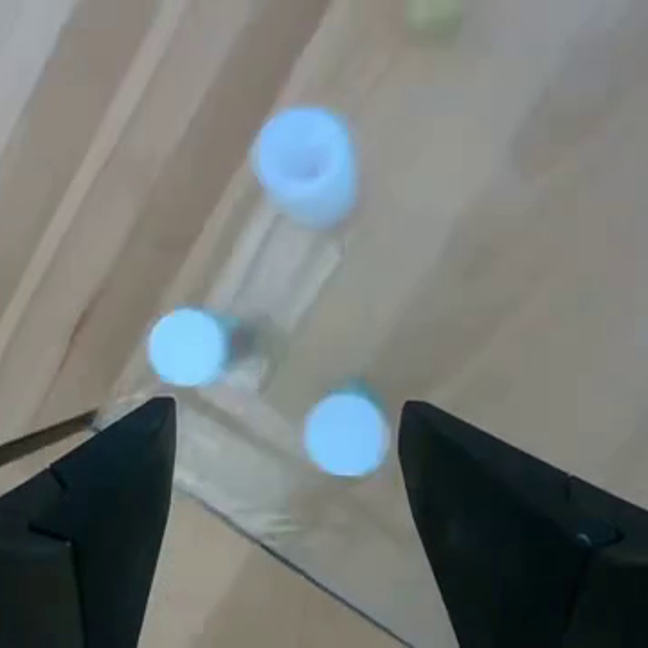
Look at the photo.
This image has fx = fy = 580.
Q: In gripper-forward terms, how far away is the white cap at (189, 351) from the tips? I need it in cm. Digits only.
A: 8.8
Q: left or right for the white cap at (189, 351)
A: left
